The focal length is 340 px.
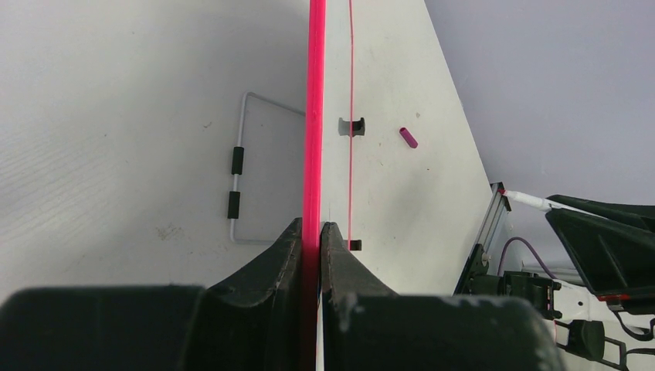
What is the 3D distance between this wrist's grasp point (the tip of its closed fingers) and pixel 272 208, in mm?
214

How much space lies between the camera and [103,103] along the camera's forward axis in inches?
9.95

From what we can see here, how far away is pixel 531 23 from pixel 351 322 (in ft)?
2.46

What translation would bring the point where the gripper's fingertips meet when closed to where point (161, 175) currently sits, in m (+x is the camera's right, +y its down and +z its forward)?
(-0.133, -0.029, 0.130)

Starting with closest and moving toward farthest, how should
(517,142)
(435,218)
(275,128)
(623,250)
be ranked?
(623,250) → (275,128) → (435,218) → (517,142)

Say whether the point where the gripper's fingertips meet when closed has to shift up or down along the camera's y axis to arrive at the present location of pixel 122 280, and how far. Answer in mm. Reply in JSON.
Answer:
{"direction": "down", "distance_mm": 52}

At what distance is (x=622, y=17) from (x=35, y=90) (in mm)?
771

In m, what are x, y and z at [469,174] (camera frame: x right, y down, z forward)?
(0.314, -0.034, 0.729)

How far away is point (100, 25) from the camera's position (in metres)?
0.26

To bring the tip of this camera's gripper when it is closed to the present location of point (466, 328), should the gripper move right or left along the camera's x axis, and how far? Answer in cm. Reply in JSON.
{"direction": "right", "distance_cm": 1.9}

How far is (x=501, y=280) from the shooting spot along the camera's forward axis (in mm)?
627

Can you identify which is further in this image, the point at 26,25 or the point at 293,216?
the point at 293,216

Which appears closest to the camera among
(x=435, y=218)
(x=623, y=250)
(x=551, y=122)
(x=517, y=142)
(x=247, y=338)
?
(x=247, y=338)

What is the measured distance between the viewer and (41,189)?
224mm

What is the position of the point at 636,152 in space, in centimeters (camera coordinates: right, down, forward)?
(59.5, -7.1, 63.3)

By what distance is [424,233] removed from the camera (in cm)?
57.6

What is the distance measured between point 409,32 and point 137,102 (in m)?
0.48

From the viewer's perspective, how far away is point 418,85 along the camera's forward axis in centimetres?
59.7

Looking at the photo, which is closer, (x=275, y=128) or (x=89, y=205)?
(x=89, y=205)

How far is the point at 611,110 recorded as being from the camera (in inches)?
24.15

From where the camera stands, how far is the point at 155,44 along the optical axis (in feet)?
0.93

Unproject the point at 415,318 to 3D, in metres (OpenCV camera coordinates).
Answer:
(0.009, 0.013, 0.033)

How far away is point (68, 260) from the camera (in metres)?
0.23

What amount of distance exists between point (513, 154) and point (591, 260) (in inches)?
22.00

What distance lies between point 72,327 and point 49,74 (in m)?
0.28

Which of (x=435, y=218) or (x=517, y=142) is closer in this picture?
(x=435, y=218)

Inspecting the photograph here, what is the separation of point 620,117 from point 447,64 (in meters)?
0.33
